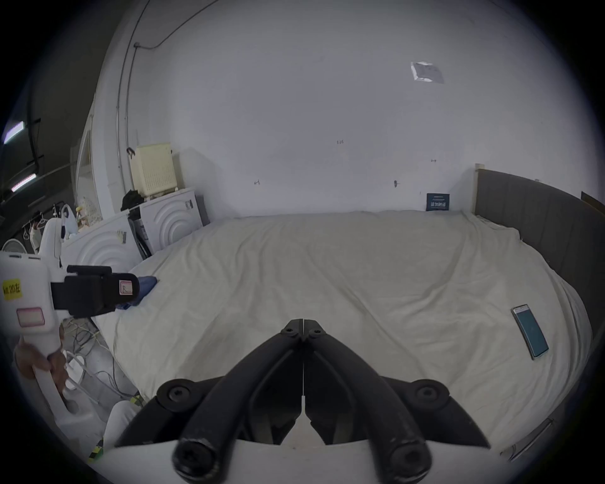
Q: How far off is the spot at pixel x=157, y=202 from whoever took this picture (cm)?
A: About 100.2 centimetres.
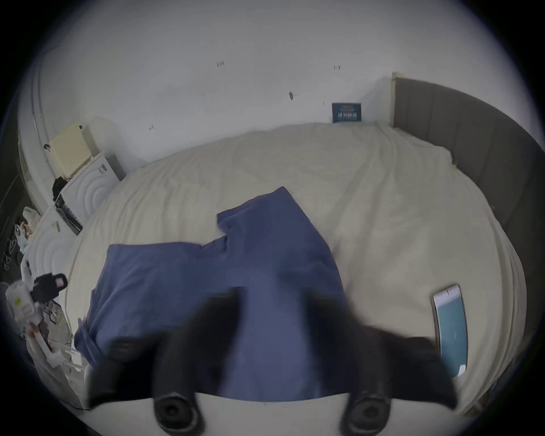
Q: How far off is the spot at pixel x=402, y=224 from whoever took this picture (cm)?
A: About 23.1 centimetres.
